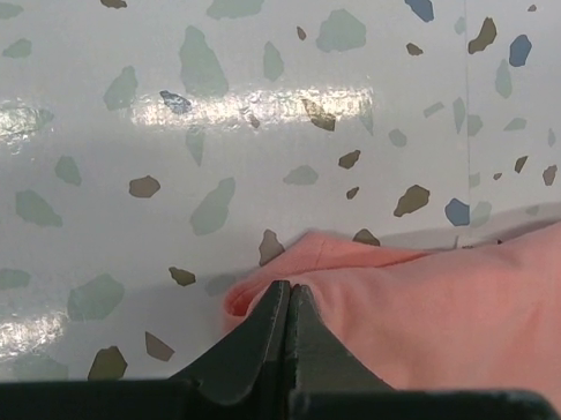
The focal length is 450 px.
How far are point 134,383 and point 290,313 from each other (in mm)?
81

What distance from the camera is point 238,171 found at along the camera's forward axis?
171mm

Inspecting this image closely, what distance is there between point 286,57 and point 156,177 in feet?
0.22

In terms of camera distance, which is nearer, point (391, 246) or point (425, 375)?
point (425, 375)

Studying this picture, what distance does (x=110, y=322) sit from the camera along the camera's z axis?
164mm

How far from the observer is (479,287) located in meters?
0.17

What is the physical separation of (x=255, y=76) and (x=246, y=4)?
2.6cm

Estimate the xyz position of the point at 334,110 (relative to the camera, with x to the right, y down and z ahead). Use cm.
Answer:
(2.2, -4.0, 17.9)

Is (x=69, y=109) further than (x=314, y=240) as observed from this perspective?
No

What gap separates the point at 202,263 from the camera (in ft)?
0.56

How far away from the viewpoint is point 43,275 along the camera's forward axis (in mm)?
156

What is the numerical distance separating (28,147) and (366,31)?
13.0cm

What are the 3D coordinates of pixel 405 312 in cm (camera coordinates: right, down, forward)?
(4.6, 3.8, 16.2)

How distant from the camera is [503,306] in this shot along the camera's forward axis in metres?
0.17

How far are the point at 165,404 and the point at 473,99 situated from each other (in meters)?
0.20

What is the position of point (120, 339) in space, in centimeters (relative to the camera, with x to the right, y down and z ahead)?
(-5.7, 4.7, 16.6)

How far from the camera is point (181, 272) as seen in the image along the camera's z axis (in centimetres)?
16.9

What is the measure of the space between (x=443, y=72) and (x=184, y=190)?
4.77 inches

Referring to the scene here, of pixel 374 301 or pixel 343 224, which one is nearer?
pixel 374 301

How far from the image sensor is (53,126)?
15.2cm

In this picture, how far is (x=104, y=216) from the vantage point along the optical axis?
160 millimetres
